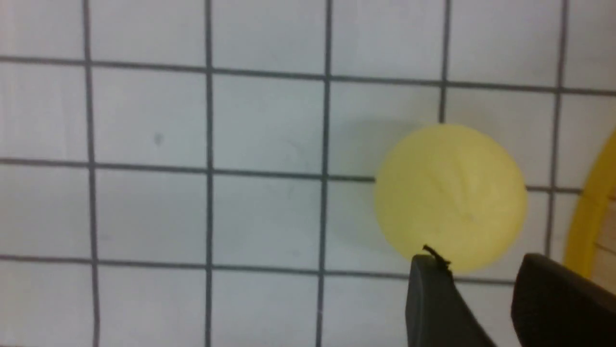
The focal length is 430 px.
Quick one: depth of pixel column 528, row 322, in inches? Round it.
Around 4in.
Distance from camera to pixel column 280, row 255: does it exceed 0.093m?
yep
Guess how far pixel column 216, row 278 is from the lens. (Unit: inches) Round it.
I'd estimate 7in.
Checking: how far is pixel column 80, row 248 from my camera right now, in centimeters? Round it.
Depth: 18cm.
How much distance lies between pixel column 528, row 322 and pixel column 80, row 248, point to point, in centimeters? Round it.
I get 17cm.
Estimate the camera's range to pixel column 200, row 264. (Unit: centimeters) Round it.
18cm, roughly.
